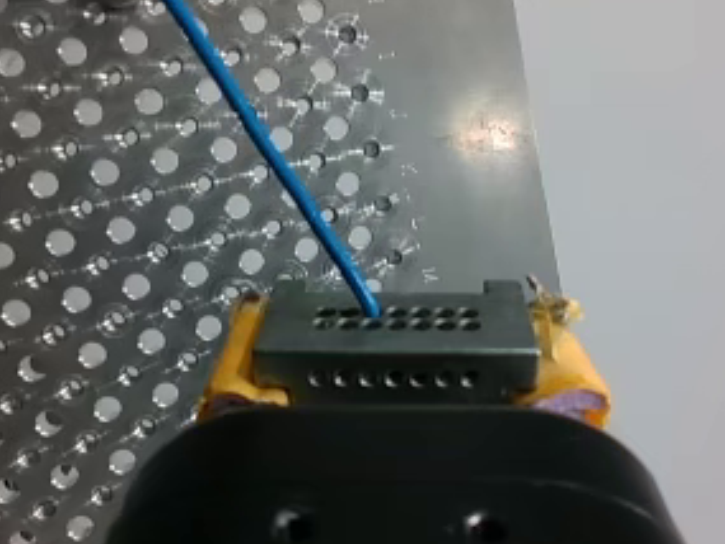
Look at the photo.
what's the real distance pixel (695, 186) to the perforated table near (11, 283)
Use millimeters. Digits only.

276

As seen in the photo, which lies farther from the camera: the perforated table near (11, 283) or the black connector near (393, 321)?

perforated table

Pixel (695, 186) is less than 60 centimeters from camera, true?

yes

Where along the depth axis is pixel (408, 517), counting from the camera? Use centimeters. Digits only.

7.4

